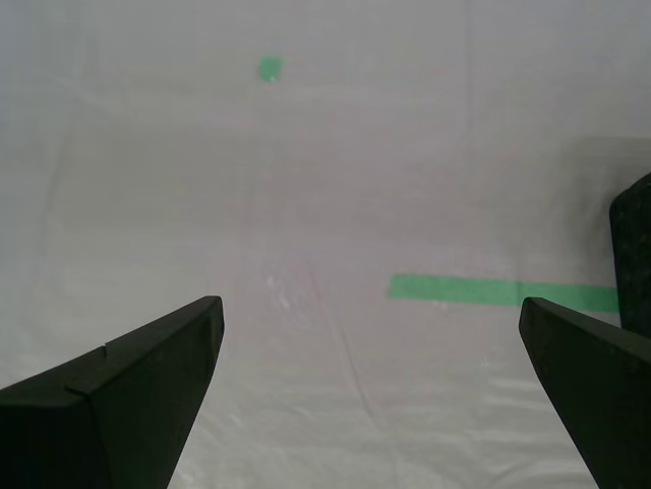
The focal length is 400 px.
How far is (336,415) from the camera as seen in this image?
27.5cm

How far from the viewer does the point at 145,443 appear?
0.072 metres

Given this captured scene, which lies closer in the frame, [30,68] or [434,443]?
[434,443]

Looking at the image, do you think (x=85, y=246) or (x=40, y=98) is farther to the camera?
(x=40, y=98)

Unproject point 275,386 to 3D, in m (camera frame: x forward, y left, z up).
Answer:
(0.281, 0.041, -0.097)

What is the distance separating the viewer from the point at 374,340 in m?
0.287

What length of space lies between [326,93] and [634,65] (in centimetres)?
26.6

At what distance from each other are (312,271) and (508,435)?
0.578 ft

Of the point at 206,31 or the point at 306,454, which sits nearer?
the point at 306,454

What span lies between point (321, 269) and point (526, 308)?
0.206 meters

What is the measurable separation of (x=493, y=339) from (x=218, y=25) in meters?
0.360

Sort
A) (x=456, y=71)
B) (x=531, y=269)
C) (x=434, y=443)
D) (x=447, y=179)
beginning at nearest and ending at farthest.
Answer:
1. (x=434, y=443)
2. (x=531, y=269)
3. (x=447, y=179)
4. (x=456, y=71)

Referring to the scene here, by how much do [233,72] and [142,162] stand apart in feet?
0.366

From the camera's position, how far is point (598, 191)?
310 millimetres

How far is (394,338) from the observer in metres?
0.287

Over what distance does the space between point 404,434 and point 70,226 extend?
0.302 meters

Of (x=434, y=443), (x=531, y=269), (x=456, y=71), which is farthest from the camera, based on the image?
(x=456, y=71)

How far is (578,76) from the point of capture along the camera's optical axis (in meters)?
0.337

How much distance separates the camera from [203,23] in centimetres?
36.8

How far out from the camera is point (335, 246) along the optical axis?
306 millimetres

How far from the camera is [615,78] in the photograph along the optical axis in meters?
0.336

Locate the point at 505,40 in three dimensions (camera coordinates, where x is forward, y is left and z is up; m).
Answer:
(0.349, -0.152, 0.185)

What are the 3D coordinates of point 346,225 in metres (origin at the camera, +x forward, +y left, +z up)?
(0.310, -0.010, 0.018)
